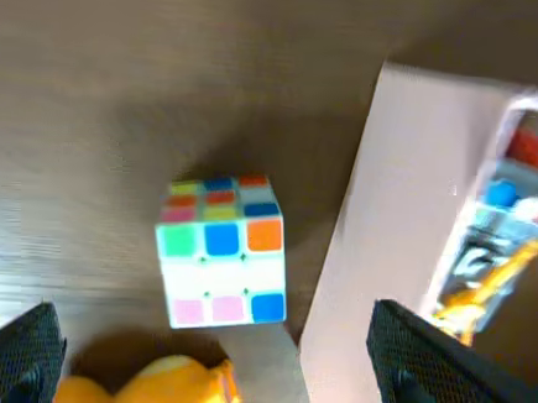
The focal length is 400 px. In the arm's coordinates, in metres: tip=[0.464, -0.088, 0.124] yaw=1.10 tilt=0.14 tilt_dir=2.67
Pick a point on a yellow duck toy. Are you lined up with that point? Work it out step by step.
Yellow duck toy: at (144, 383)
Going straight down, the gripper lands at: (219, 166)
Error right in the image ≈ -0.043 m
Error up in the image ≈ -0.126 m
Image right, in the arm's axes = (cos(yaw), sin(yaw)) = (cos(1.10), sin(1.10)) = (0.454, 0.891)
Image up, in the arm's axes = (-sin(yaw), cos(yaw)) = (-0.891, 0.454)
Move = error right × image right + error up × image up = -0.043 × (0.454, 0.891) + (-0.126) × (-0.891, 0.454) = (0.093, -0.096) m
Target = tip + move = (0.464, -0.088) + (0.093, -0.096) = (0.557, -0.184) m
Distance to move = √(0.093² + (-0.096)²) = 0.134 m
Lined up (within 0.02 m)? 0.134 ≥ 0.02, so no
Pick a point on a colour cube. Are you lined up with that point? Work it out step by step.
Colour cube: at (222, 255)
Going straight down, the gripper lands at: (219, 166)
Error right in the image ≈ 0.002 m
Error up in the image ≈ -0.024 m
Image right, in the arm's axes = (cos(yaw), sin(yaw)) = (cos(1.10), sin(1.10)) = (0.454, 0.891)
Image up, in the arm's axes = (-sin(yaw), cos(yaw)) = (-0.891, 0.454)
Move = error right × image right + error up × image up = 0.002 × (0.454, 0.891) + (-0.024) × (-0.891, 0.454) = (0.022, -0.009) m
Target = tip + move = (0.464, -0.088) + (0.022, -0.009) = (0.486, -0.097) m
Distance to move = √(0.022² + (-0.009)²) = 0.024 m
Lined up (within 0.02 m)? 0.024 ≥ 0.02, so no
